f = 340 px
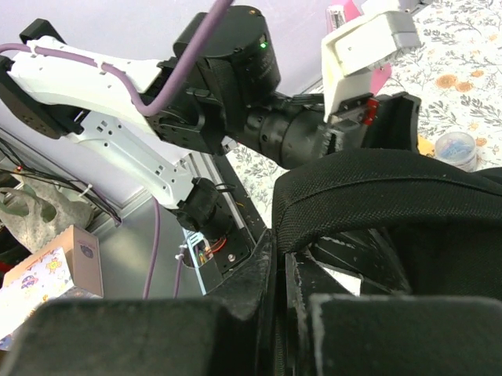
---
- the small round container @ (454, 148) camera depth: 19.5 inches
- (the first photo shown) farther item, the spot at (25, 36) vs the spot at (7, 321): the spot at (7, 321)
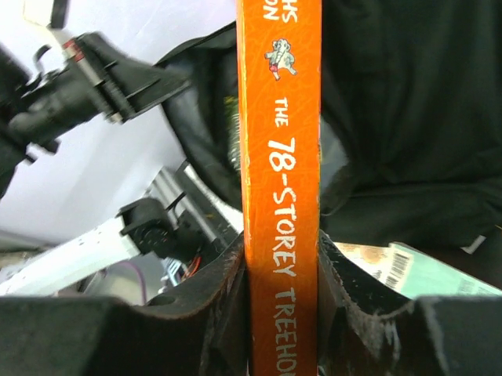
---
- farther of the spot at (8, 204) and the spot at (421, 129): the spot at (8, 204)
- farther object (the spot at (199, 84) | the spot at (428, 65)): the spot at (199, 84)
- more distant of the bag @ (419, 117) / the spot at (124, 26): the spot at (124, 26)
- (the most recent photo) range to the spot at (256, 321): 4.1 inches
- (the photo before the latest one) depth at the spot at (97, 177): 34.7 inches
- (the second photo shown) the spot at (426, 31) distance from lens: 13.8 inches
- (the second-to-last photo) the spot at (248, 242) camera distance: 25.8 inches
